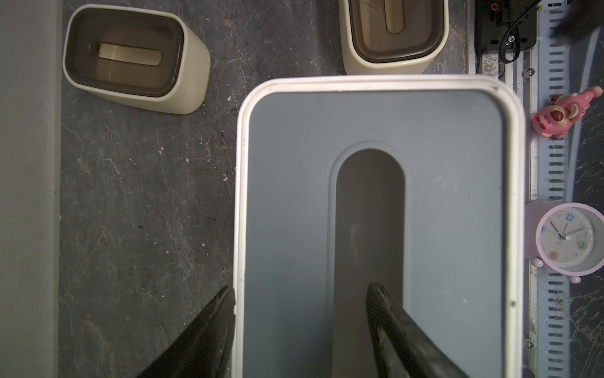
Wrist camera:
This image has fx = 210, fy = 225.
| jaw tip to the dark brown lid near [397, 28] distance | 12.0 inches |
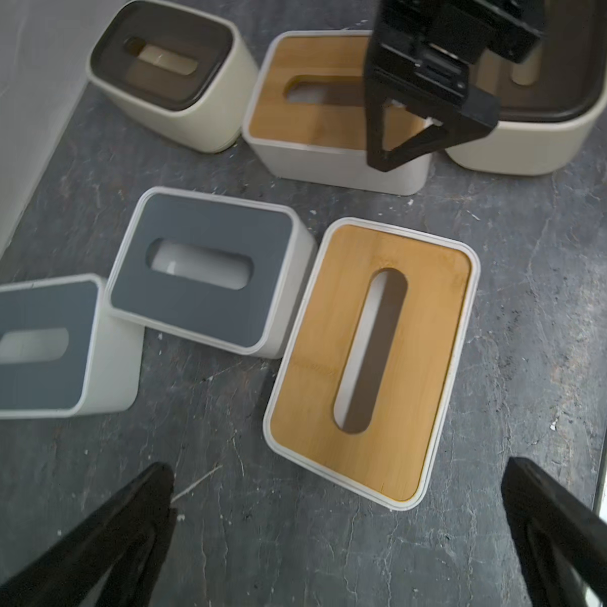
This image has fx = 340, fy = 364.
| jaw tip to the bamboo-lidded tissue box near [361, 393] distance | 5.9 inches |
